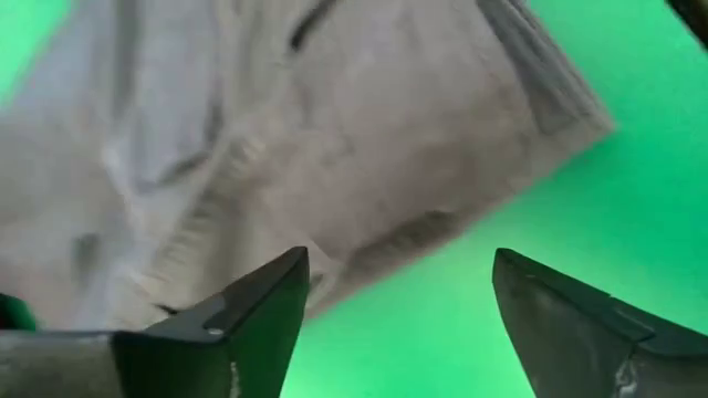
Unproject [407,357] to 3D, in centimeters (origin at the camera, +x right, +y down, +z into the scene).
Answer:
(2.5, 7.6, 17.5)

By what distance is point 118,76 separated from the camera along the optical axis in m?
0.180

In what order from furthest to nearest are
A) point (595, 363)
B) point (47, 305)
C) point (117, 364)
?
point (47, 305) > point (595, 363) > point (117, 364)

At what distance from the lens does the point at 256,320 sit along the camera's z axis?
0.069m

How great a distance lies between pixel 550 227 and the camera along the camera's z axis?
137 mm

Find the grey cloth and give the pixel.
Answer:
(331, 144)

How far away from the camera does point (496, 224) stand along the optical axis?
0.477 ft

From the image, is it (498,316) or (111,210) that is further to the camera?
(111,210)

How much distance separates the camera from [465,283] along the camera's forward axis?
0.155m

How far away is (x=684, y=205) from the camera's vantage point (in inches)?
4.63

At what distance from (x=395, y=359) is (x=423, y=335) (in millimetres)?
22

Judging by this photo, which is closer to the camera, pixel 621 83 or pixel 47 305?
pixel 621 83

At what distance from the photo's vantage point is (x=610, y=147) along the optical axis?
124mm

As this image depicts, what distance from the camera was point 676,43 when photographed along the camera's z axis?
11.0cm

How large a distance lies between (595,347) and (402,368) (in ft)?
0.425

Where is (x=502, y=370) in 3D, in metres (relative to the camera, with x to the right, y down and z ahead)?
(0.063, 0.073, 0.154)

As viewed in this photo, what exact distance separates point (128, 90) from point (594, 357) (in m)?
0.211

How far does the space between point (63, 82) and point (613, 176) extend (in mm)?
295
